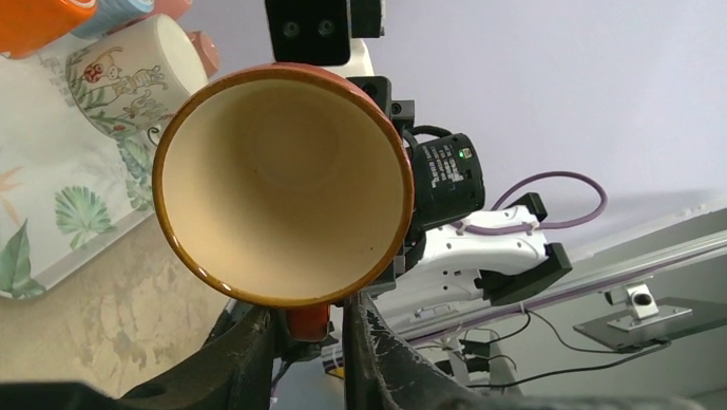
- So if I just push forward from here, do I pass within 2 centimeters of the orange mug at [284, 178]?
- No.
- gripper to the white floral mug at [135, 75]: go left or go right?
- Left.
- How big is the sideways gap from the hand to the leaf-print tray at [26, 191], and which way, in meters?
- Left 0.259 meters.
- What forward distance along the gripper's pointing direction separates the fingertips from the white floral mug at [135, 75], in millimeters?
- 338 millimeters.
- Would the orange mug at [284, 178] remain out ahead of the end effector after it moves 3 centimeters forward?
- No.
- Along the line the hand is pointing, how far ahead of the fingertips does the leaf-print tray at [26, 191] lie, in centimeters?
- 19.5 centimeters.
